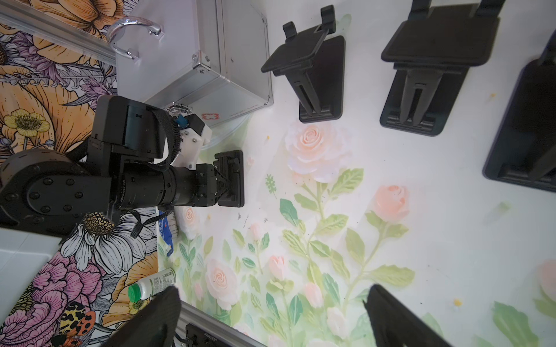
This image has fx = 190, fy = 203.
How much should the claw move across and up or down to aim at the silver case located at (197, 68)? Reply in plain English.
Answer: To line the gripper up with the silver case, it should move 96 millimeters to the left and 98 millimeters up.
What is the depth gap between the gripper fingertips and the base plate located at (325, 74), along the approach direction only? Reply in plain English.
Answer: Looking down the gripper's axis, the fingertips are behind the base plate located at (325, 74) by 284 millimeters.
is the base plate located at (325, 74) more right than the gripper fingers
Reply YES or NO.
Answer: YES
